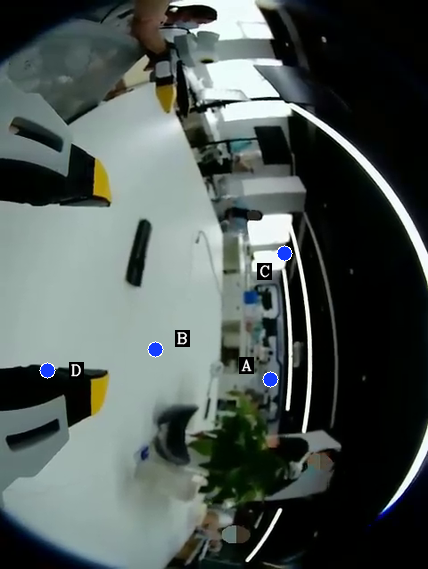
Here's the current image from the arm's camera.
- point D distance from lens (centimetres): 6
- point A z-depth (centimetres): 485
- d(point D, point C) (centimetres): 596
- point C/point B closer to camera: point B
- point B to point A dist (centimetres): 565
